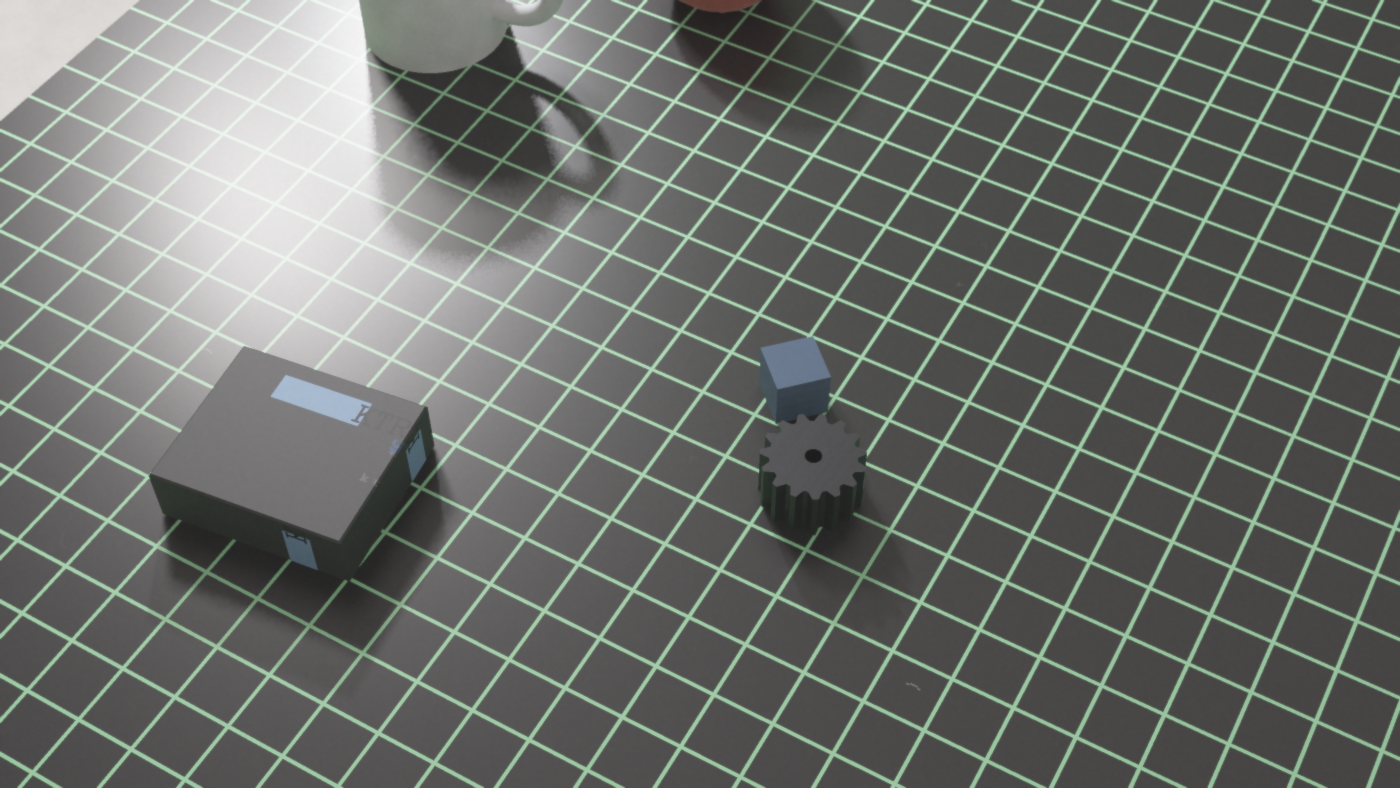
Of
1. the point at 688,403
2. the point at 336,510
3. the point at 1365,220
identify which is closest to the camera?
the point at 336,510

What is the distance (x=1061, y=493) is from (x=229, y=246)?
1.218ft

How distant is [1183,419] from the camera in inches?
30.26

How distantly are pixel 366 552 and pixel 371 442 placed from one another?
42mm

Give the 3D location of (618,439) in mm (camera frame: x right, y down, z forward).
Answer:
(-33, 18, 762)

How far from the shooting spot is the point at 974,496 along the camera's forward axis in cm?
74.5

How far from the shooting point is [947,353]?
2.593ft

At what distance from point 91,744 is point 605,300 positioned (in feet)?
0.903

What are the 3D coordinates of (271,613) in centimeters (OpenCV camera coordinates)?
(-16.0, 8.2, 71.0)

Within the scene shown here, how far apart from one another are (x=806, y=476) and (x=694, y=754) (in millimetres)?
116

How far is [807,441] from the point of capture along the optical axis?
73.2 cm

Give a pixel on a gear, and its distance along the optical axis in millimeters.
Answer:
(812, 474), 722 millimeters

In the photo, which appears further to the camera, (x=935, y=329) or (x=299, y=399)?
(x=935, y=329)

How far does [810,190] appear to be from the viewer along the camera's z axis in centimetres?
85.0

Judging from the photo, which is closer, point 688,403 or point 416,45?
point 688,403

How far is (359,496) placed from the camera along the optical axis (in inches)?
28.01

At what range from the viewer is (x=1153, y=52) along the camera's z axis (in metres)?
0.909

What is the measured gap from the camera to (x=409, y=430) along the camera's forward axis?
731 mm
